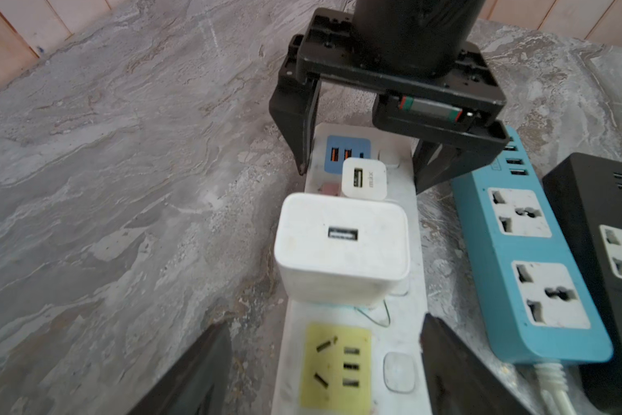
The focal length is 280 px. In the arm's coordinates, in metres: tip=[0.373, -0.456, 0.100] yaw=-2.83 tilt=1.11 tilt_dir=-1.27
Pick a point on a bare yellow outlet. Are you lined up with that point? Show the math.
Bare yellow outlet: pixel (334, 366)
Spot straight below the gripper: (324, 350)
Gap right in the picture ~ 0.004 m
Gap up in the picture ~ -0.006 m
Picture right, in the arm's axes = (cos(yaw), sin(yaw)) = (cos(-2.83), sin(-2.83)) = (-0.952, -0.307)
Picture up, in the arm's axes = (-sin(yaw), cos(yaw)) = (0.307, -0.952)
Move = gap right * picture right + gap up * picture up = 0.004 * (-0.952, -0.307) + (-0.006) * (0.307, -0.952) = (-0.006, 0.004) m
New position = tip + move = (0.373, -0.456) + (-0.006, 0.004) = (0.367, -0.452) m
Distance to move = sqrt((-0.006)**2 + 0.004**2) = 0.007 m
Lined up (within 0.02 m)? 0.007 < 0.02, so yes
